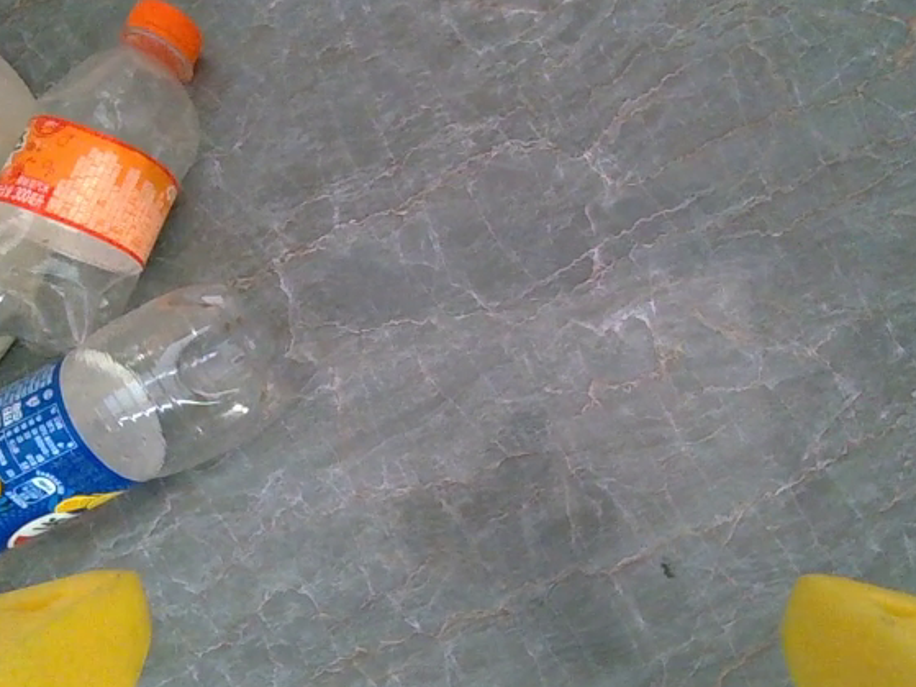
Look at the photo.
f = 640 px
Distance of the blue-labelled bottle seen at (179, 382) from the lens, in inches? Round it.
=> Around 9 inches
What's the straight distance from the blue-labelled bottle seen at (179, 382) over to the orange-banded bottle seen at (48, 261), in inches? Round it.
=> Around 3 inches
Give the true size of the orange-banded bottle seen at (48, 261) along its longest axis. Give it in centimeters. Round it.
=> Around 16 centimeters
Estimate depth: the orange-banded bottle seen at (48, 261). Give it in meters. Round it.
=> Around 0.24 meters
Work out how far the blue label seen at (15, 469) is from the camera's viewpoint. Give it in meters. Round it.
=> Around 0.22 meters
